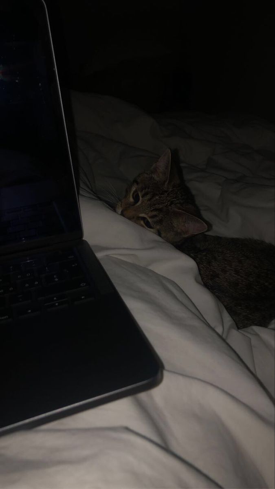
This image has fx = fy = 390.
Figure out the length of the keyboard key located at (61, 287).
3.9 cm.
